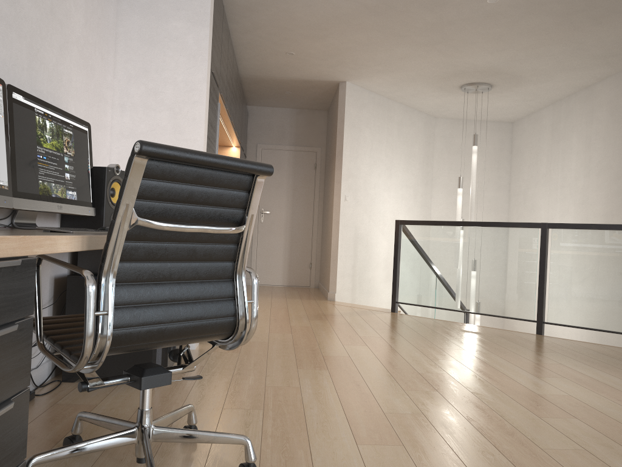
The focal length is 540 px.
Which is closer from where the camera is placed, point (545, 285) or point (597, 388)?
point (597, 388)

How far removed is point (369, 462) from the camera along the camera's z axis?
1.88 m

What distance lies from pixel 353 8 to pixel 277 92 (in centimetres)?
288

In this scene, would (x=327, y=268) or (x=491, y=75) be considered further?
(x=327, y=268)

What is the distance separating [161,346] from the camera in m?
1.57

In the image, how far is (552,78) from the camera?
6.12 metres

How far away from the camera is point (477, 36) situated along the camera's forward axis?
499 centimetres

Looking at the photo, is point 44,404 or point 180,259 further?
point 44,404

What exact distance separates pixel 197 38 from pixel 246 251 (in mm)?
2329

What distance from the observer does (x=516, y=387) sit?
297cm

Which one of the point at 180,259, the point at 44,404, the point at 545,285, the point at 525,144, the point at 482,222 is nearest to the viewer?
the point at 180,259

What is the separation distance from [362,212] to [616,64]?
3.21 meters

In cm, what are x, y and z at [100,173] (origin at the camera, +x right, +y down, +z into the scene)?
(-106, -30, 271)

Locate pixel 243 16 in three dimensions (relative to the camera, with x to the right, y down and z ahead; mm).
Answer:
(-596, -1927, 4780)

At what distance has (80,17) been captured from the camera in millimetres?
2894

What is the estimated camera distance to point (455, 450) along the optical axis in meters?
2.02

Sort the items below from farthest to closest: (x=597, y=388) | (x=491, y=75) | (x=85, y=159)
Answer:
(x=491, y=75) → (x=597, y=388) → (x=85, y=159)

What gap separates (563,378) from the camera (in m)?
3.23

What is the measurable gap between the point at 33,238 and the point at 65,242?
0.17 metres

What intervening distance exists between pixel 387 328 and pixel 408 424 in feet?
8.09

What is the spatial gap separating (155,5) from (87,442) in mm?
2907

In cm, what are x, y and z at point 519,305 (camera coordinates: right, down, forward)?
(192, 66, 496)

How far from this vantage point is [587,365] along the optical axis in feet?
11.9
